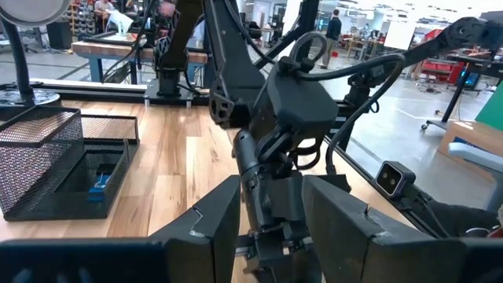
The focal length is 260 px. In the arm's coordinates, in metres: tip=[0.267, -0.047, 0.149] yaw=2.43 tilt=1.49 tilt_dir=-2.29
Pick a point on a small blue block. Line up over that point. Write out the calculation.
Small blue block: pixel (99, 185)
Spot straight below the gripper: below the image
Error right in the image: about -0.208 m
Error up in the image: about 0.203 m
Image right, in the arm's axes = (cos(yaw), sin(yaw)) = (cos(2.43), sin(2.43)) = (-0.757, 0.653)
Image up, in the arm's axes = (-sin(yaw), cos(yaw)) = (-0.653, -0.757)
Move = error right * image right + error up * image up = -0.208 * (-0.757, 0.653) + 0.203 * (-0.653, -0.757) = (0.025, -0.289) m
New position = tip + move = (0.267, -0.047) + (0.025, -0.289) = (0.292, -0.336) m
Length of the move = sqrt(0.025^2 + (-0.289)^2) = 0.290 m
Lined up before moving (within 0.02 m)? 0.290 >= 0.02, so no
